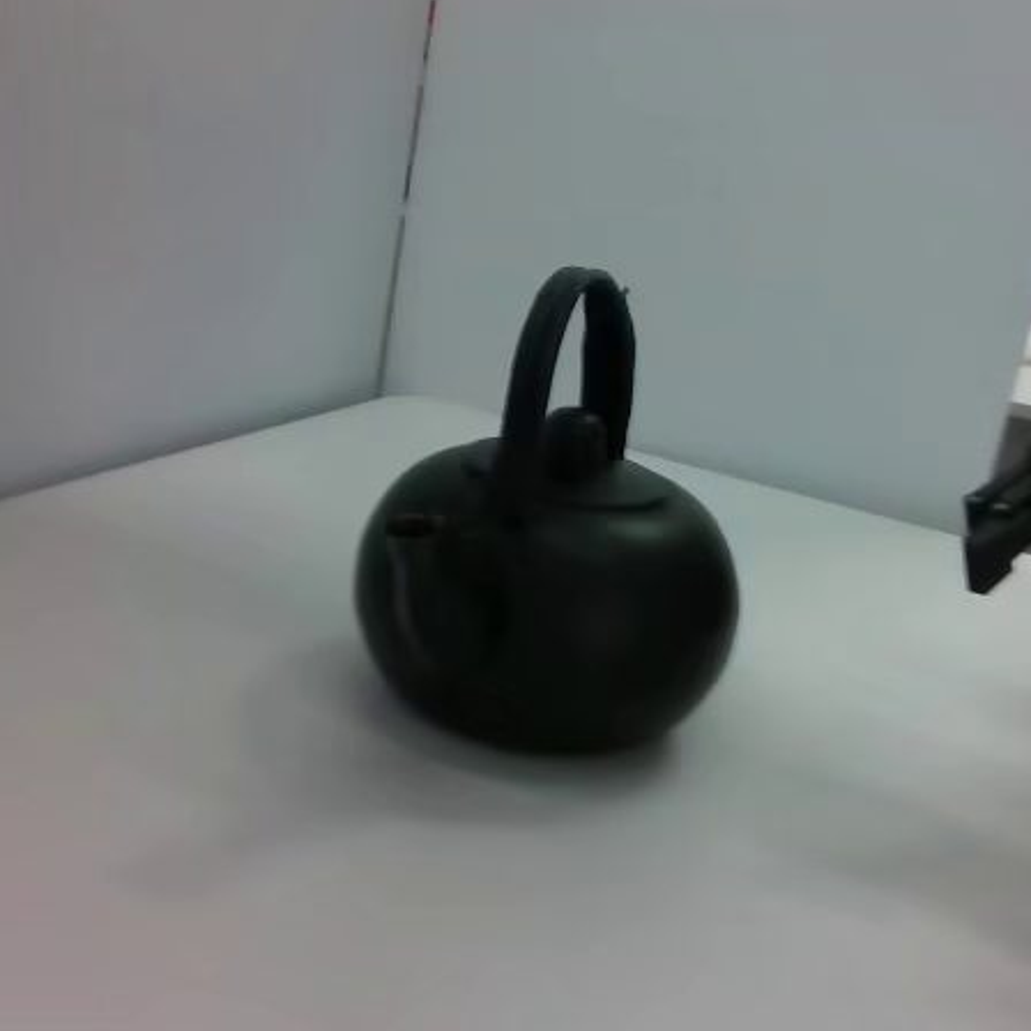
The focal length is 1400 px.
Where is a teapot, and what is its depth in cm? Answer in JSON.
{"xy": [546, 587], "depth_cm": 43.1}
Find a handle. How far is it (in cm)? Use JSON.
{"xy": [608, 385], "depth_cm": 49.9}
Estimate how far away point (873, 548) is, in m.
0.77
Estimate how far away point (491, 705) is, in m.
0.44
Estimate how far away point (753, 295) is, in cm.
86.3
